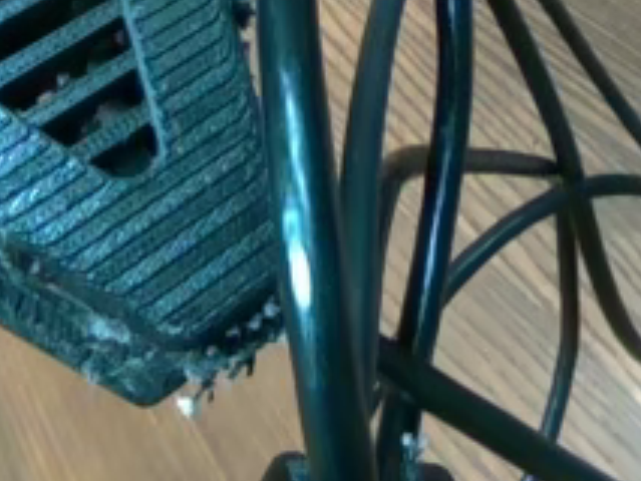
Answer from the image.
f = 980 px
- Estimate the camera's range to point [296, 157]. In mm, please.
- ~88 millimetres
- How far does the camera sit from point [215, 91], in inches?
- ~3.5 inches
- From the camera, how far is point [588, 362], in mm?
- ~417 millimetres
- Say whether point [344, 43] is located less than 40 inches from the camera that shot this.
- yes
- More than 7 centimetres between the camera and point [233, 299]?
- yes
